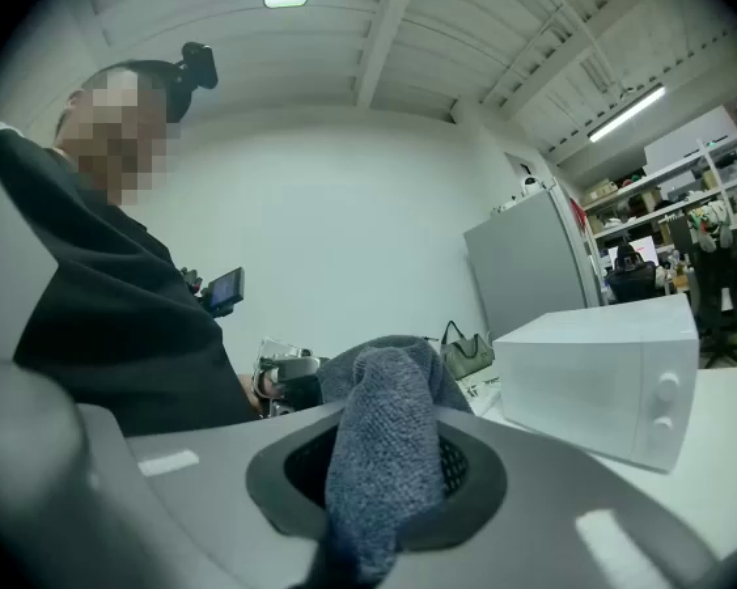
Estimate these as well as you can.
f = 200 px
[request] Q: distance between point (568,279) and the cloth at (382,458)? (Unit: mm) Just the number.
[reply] 941
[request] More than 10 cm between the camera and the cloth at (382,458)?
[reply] no
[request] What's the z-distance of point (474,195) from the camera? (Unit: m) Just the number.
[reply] 1.257
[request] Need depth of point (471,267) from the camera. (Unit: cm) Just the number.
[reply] 111.8
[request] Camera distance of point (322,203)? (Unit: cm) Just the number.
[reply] 98.9
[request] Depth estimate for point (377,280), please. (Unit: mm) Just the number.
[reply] 974
